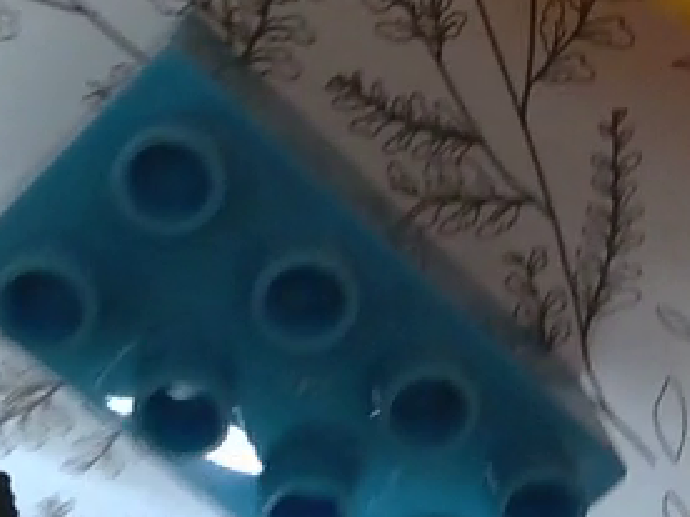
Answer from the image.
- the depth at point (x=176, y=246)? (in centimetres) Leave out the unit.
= 8.8
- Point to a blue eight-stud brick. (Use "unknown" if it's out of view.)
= (x=276, y=380)
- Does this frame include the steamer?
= no
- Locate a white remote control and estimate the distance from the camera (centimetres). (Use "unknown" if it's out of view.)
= unknown
